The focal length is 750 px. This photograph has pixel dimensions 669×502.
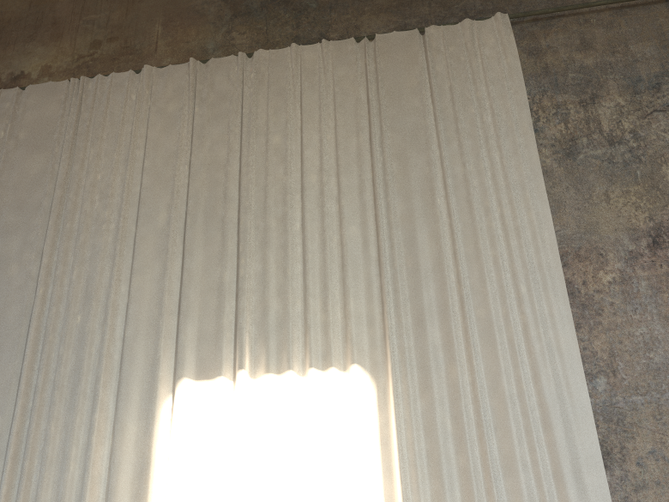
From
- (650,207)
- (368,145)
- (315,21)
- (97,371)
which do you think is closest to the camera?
(97,371)

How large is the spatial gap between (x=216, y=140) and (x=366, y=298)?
2.69 meters

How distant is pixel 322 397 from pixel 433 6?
524 cm

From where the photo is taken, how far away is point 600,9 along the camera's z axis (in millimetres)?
9090

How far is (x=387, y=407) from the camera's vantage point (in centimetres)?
643

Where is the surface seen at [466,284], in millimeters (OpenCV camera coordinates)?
(1210, 315, 7046)

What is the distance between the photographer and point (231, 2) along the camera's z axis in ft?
33.1

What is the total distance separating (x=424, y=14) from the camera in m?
9.45

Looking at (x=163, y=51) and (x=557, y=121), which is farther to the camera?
(x=163, y=51)

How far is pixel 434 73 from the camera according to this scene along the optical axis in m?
8.68

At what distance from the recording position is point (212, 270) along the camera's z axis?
24.6ft

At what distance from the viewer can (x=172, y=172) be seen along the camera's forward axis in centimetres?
831

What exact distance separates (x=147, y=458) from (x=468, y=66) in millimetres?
5399

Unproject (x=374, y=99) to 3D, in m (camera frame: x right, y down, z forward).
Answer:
(0.43, -1.63, 8.59)

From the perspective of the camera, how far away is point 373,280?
720cm

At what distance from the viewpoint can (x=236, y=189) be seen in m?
8.06

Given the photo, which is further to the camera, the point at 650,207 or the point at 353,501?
the point at 650,207

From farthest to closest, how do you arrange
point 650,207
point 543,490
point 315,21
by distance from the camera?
point 315,21 > point 650,207 > point 543,490

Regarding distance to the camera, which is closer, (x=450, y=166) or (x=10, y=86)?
(x=450, y=166)

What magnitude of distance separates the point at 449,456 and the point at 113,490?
2.88 metres

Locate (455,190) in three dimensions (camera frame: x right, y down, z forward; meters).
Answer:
(1.18, -0.58, 7.69)

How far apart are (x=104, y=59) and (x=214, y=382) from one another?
16.5 feet

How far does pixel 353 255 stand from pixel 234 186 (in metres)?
1.60
